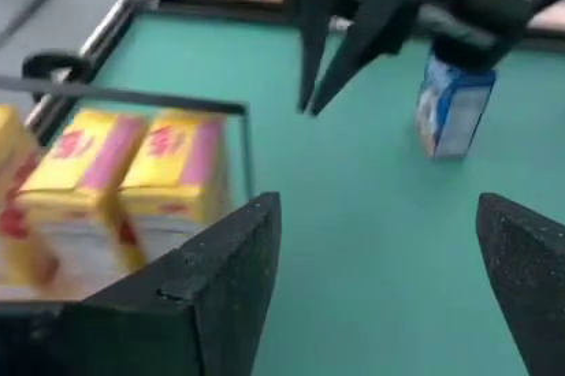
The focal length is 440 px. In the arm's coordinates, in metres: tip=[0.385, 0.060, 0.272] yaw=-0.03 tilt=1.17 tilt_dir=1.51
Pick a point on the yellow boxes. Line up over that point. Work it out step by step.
Yellow boxes: at (63, 179)
Going straight down, the gripper lands: below the image
Error right in the image: about -0.150 m
Error up in the image: about 0.086 m
Image right, in the arm's axes = (cos(yaw), sin(yaw)) = (cos(-0.03), sin(-0.03)) = (1.000, -0.030)
Image up, in the arm's axes = (-sin(yaw), cos(yaw)) = (0.030, 1.000)
Move = error right * image right + error up * image up = -0.150 * (1.000, -0.030) + 0.086 * (0.030, 1.000) = (-0.147, 0.090) m
Target = tip + move = (0.385, 0.060) + (-0.147, 0.090) = (0.238, 0.150) m
Length of the move = sqrt((-0.147)^2 + 0.090^2) = 0.172 m
Already lined up (within 0.02 m)? 0.172 >= 0.02, so no
